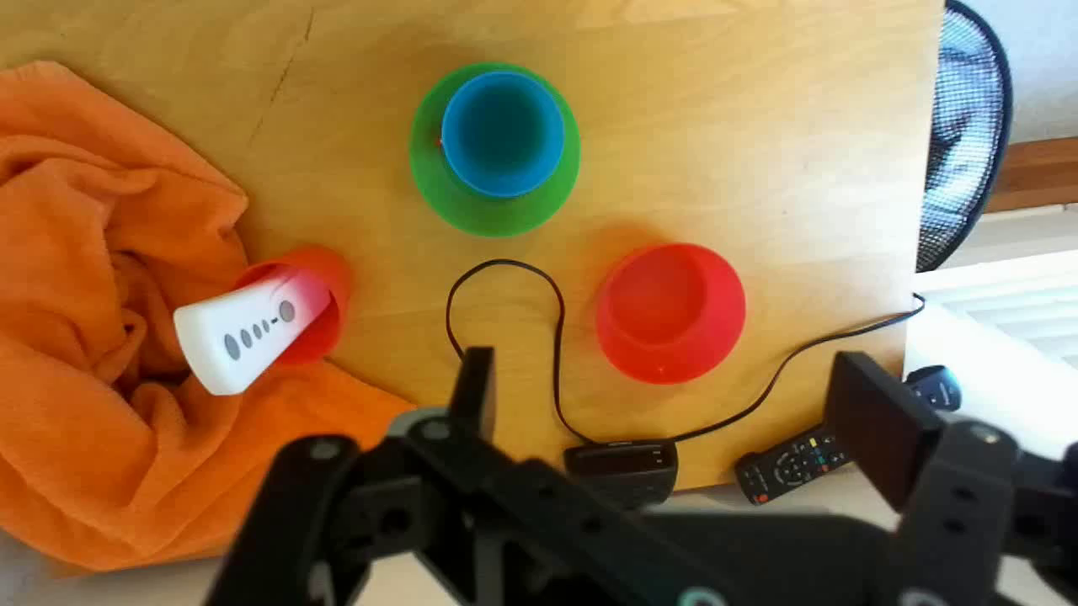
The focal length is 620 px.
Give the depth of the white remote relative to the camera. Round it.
38 cm
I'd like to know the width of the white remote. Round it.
5 cm
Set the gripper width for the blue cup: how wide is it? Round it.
8 cm
